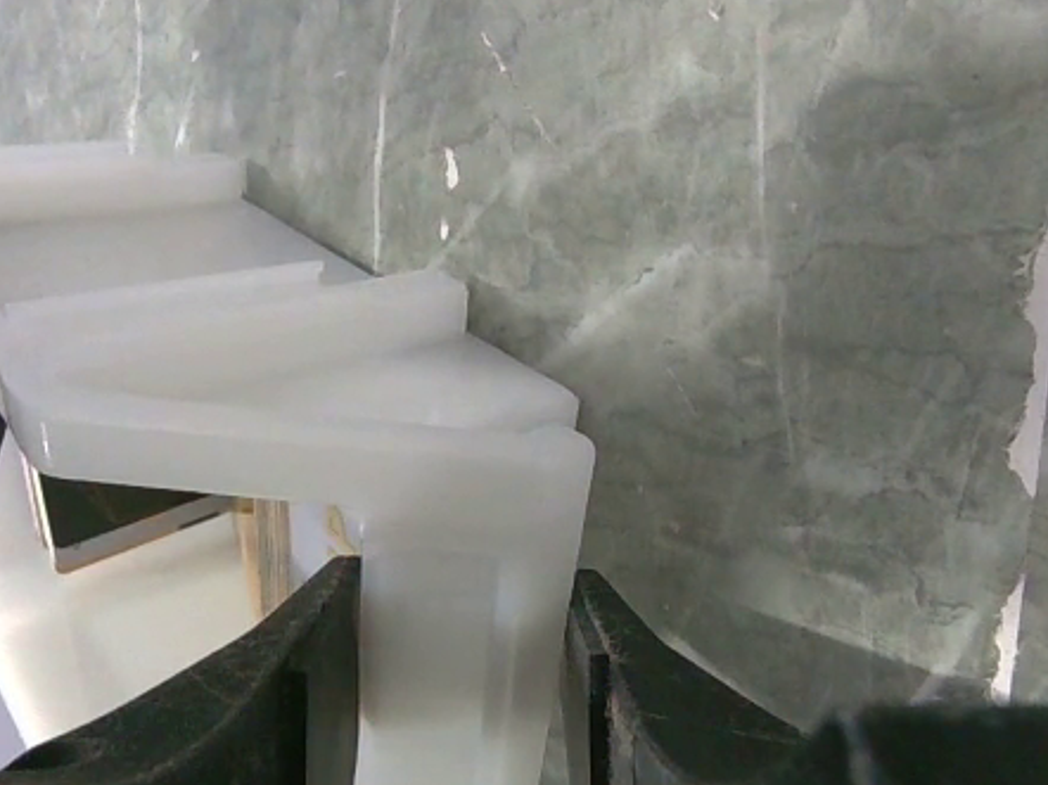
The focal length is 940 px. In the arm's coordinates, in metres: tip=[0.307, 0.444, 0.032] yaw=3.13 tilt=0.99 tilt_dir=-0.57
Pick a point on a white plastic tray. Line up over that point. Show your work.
White plastic tray: at (164, 337)
Spot straight below the gripper: (584, 540)
Gap right in the image ≈ -0.026 m
Gap up in the image ≈ 0.040 m
Image right, in the arm's axes = (cos(yaw), sin(yaw)) = (cos(3.13), sin(3.13)) = (-1.000, 0.012)
Image up, in the arm's axes = (-sin(yaw), cos(yaw)) = (-0.012, -1.000)
Move = gap right × image right + gap up × image up = -0.026 × (-1.000, 0.012) + 0.040 × (-0.012, -1.000) = (0.026, -0.040) m
New position = tip + move = (0.307, 0.444) + (0.026, -0.040) = (0.333, 0.404) m
Distance to move = √(0.026² + (-0.040)²) = 0.048 m
Lined up to begin with (within 0.02 m)? 0.048 ≥ 0.02, so no
